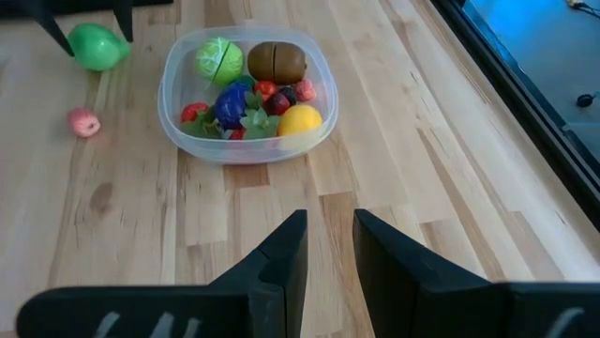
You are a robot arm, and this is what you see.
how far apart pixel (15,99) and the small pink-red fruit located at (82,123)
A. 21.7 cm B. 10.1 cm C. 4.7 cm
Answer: B
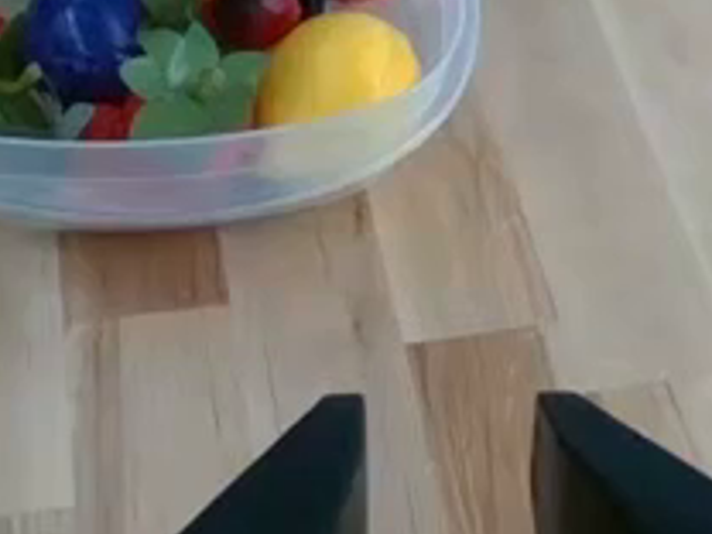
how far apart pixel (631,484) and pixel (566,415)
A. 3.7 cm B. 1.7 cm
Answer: B
